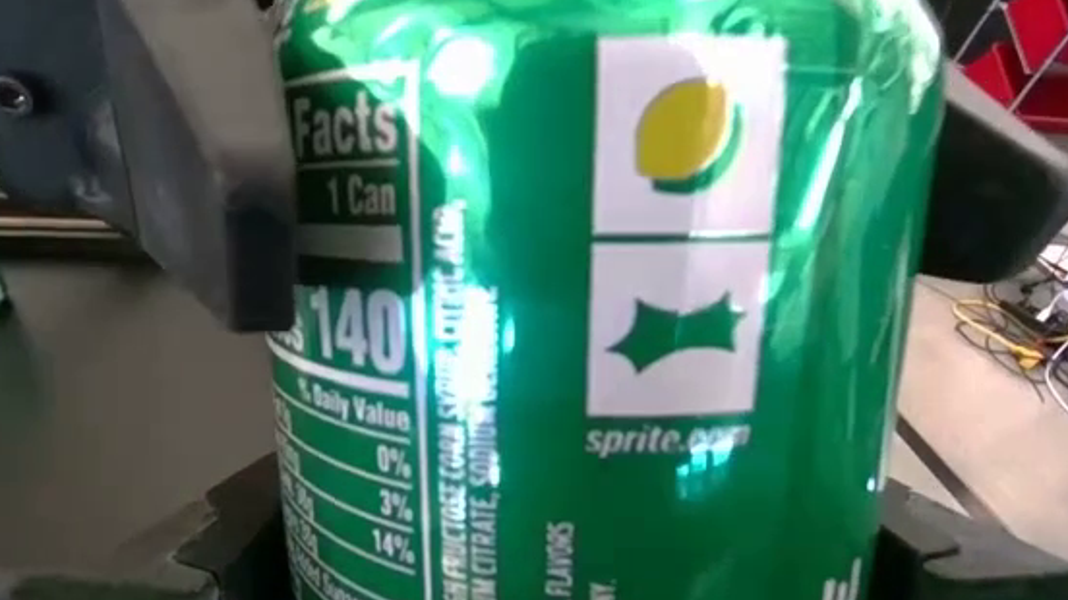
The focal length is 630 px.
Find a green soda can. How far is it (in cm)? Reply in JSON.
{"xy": [616, 167], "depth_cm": 4.9}
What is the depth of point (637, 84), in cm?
4.7
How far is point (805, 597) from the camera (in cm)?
5.9
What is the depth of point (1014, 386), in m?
1.982
